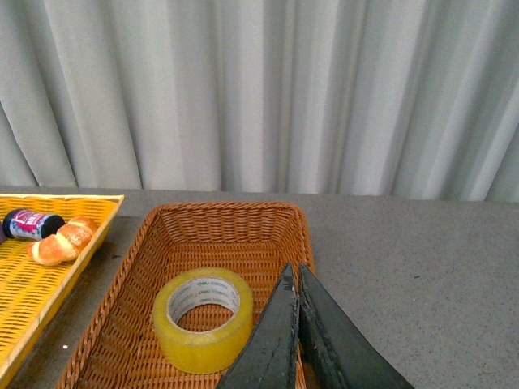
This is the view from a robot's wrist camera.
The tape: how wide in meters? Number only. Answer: 0.103
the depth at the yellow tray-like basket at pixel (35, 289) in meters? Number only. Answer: 0.445
